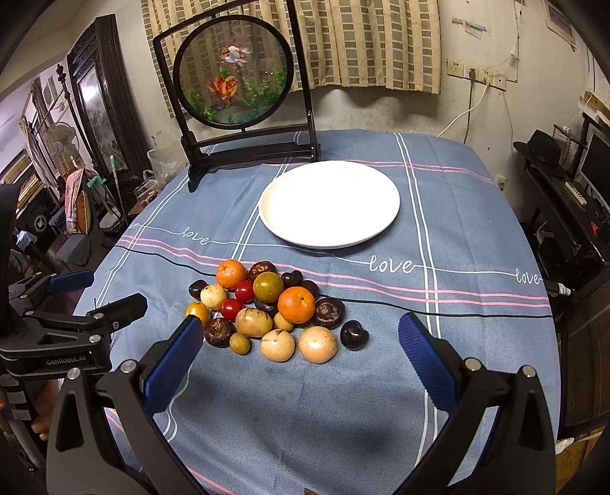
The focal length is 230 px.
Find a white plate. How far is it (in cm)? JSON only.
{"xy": [327, 205], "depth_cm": 43.7}
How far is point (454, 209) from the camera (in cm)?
36.4
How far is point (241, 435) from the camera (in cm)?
19.5
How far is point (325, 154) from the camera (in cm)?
57.5
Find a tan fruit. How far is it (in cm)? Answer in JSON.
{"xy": [252, 322], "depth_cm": 26.4}
